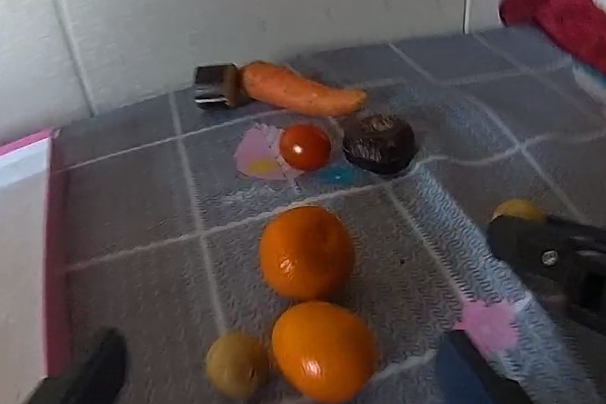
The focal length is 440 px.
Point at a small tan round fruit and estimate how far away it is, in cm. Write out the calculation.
Position in the image: (237, 365)
Opposite edges: (214, 341), (260, 387)
Span in pixels = sqrt((260 - 214)^2 + (387 - 341)^2) = 65 px
Physical span ≈ 2.4 cm
Distance = focal length * physical span / span in pixels = 440 * 2.4 / 65 = 16.2 cm
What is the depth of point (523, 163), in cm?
24.5
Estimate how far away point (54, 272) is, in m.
0.194
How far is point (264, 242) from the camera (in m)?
0.181
